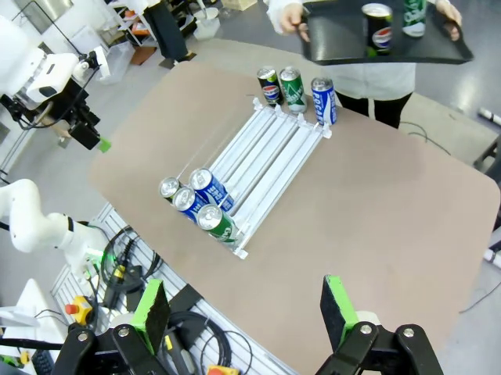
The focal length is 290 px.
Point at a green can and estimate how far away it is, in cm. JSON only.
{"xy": [293, 89], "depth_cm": 66.6}
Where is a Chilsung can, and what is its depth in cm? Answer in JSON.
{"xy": [204, 183], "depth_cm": 57.1}
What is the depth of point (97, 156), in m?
0.965
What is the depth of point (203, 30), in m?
2.635
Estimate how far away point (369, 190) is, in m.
0.604
